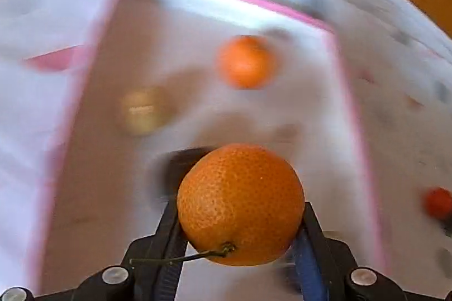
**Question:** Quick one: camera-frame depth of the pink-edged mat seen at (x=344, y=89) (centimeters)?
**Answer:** 26.8

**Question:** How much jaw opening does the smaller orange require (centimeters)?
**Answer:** 3.9

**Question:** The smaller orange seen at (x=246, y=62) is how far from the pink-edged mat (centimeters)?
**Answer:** 8.8

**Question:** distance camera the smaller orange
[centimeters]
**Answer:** 23.5

